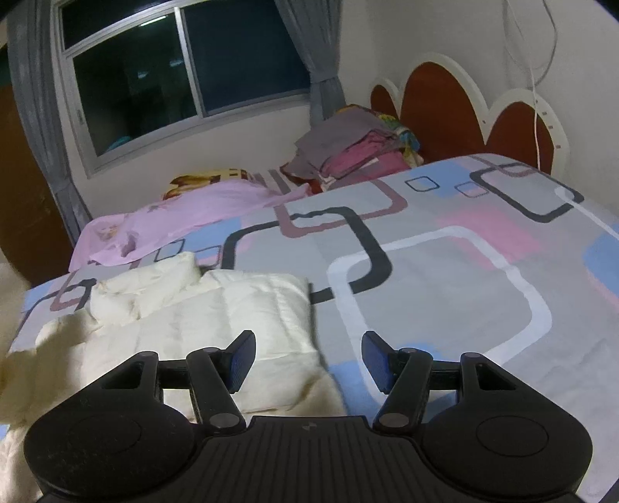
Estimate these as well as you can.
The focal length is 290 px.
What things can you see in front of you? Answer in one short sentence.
I can see a bed with a patterned sheet, a cream garment, a pink cloth, a pile of folded fabrics, a headboard, a window and grey curtains.

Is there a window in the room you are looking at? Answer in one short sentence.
Yes, there is a window in the room.

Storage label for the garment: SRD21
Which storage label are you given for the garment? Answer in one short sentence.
The storage label for the garment is SRD21.

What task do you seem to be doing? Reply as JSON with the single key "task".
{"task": "handling or folding a garment on a bed"}

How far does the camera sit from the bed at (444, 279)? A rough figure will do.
361 mm

